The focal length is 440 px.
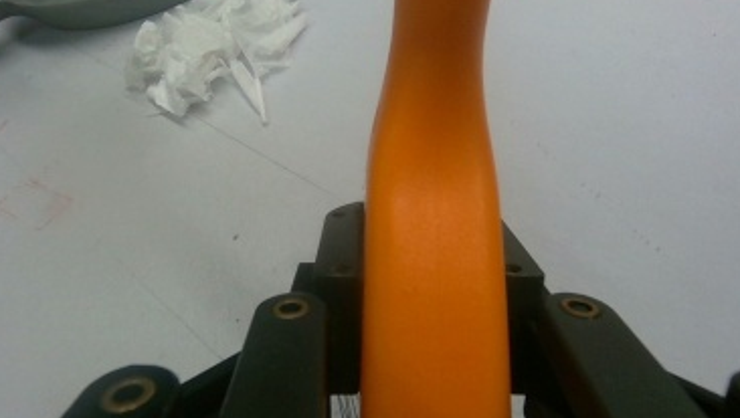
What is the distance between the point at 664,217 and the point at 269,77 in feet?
0.792

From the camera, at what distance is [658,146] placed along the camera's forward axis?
222 mm

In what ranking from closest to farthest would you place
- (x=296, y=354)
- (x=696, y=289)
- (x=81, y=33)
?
(x=296, y=354) → (x=696, y=289) → (x=81, y=33)

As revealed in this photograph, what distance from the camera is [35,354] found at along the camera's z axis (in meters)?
0.191

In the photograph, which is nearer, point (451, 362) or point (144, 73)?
point (451, 362)

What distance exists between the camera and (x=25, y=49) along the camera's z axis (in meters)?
0.359

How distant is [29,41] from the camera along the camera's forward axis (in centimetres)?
36.8

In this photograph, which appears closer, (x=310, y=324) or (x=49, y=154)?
(x=310, y=324)

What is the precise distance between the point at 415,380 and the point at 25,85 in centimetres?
39.0

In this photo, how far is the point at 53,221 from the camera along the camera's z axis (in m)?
0.240

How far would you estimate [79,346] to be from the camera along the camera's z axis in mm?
191

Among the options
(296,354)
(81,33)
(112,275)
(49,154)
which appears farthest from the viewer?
(81,33)

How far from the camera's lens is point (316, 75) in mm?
292

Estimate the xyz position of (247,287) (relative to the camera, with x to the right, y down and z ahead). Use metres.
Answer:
(-0.056, 0.036, 0.200)

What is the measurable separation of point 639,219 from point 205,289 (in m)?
0.201

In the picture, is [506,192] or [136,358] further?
[506,192]

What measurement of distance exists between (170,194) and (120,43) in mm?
186

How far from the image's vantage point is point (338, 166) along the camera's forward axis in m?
0.240

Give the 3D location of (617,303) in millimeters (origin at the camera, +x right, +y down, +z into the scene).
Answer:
(99, 38, 175)

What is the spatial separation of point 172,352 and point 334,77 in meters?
0.190

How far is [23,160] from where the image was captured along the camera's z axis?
27.4cm

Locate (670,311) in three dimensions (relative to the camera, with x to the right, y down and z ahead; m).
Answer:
(0.118, 0.040, 0.171)

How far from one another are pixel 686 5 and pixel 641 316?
238 millimetres
